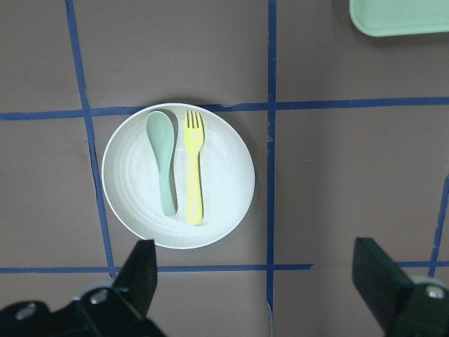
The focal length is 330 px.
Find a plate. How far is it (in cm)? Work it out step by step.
Pixel: (130, 179)
Edge pixels: (102, 176), (254, 176)
Apparent size = 254 - 102 = 152 px
True size: about 19.8 cm
Distance from the camera = focal length * true size / apparent size = 330 * 19.8 / 152 = 43.0 cm
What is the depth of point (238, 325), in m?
0.522
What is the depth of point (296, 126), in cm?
42.5
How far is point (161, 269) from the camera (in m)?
0.497
